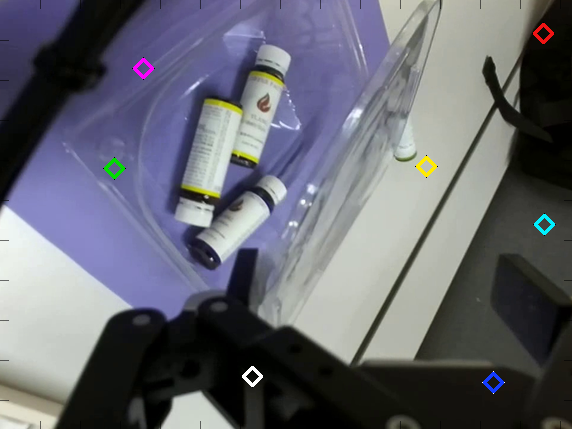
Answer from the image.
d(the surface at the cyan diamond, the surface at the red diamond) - 32 cm
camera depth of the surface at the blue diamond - 9 cm
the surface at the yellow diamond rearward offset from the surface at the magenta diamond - 30 cm
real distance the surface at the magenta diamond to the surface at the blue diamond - 23 cm
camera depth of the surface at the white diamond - 9 cm
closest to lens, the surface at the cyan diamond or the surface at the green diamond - The surface at the green diamond
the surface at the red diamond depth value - 73 cm
